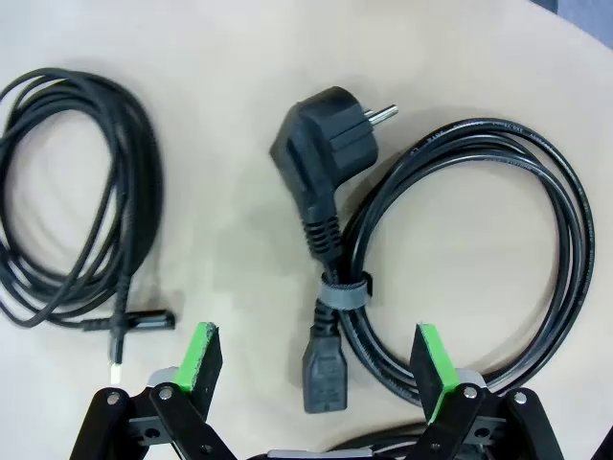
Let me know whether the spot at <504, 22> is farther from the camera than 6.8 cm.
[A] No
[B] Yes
[B]
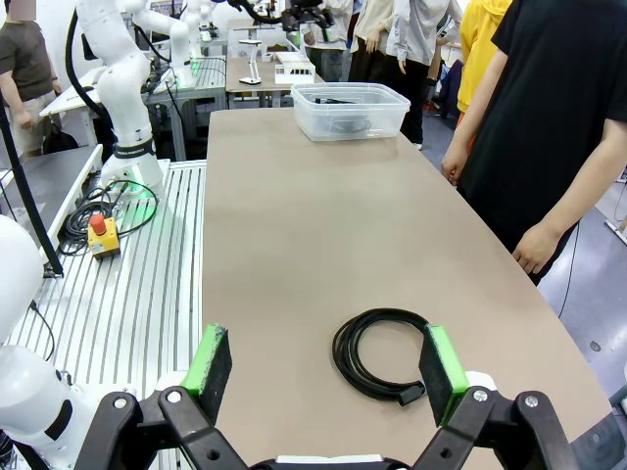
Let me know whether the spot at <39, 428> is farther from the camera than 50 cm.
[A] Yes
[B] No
[B]
